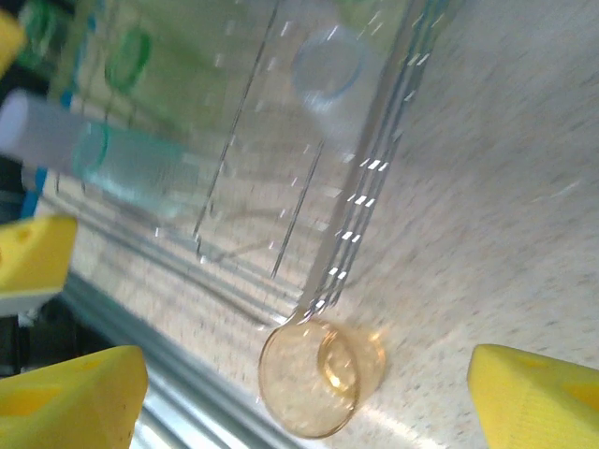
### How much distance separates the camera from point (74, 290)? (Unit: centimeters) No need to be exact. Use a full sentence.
Along the camera's viewing axis, point (74, 290) is 52 cm out.

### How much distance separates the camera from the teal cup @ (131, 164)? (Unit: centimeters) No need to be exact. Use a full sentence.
Along the camera's viewing axis, the teal cup @ (131, 164) is 32 cm out.

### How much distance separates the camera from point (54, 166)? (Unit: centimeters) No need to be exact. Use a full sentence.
Along the camera's viewing axis, point (54, 166) is 36 cm out.

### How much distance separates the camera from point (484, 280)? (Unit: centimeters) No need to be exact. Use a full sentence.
Along the camera's viewing axis, point (484, 280) is 26 cm out.

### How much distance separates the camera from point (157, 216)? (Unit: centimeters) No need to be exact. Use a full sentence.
Along the camera's viewing axis, point (157, 216) is 45 cm out.

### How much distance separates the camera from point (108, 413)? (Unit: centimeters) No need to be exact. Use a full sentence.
Along the camera's viewing axis, point (108, 413) is 8 cm out.

